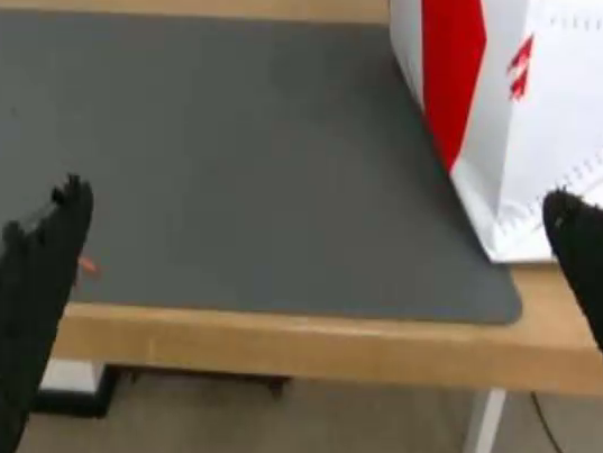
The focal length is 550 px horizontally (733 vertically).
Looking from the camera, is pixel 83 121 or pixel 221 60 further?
pixel 221 60

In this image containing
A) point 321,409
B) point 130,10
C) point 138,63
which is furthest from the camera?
point 321,409

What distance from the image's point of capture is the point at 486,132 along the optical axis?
0.980 feet

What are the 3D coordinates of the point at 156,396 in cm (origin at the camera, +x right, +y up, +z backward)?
(-39.6, -34.7, -147.5)

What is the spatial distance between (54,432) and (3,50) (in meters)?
1.051

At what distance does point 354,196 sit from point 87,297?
17.7 cm

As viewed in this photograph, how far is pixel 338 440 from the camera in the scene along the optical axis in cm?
146.0

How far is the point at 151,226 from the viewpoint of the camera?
326 mm

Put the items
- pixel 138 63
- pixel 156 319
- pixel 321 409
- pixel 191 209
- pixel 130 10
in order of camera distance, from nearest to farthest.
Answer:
pixel 156 319
pixel 191 209
pixel 138 63
pixel 130 10
pixel 321 409

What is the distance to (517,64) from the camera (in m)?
0.275

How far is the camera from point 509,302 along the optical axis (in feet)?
0.999

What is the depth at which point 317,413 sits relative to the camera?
1515mm

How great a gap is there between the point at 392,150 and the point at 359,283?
134 mm

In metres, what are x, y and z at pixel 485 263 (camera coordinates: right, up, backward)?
(0.107, -0.016, -0.326)

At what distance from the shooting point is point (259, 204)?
35.4 centimetres

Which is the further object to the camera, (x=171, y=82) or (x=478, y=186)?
(x=171, y=82)

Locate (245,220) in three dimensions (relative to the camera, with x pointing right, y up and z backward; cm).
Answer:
(-3.5, 0.2, -33.8)

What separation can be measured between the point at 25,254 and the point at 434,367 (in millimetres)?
242

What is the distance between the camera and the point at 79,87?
0.457 metres

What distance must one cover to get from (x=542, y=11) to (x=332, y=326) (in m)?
0.154

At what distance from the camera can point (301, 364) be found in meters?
0.294

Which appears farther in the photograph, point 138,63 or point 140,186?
point 138,63

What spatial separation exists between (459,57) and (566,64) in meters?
0.056
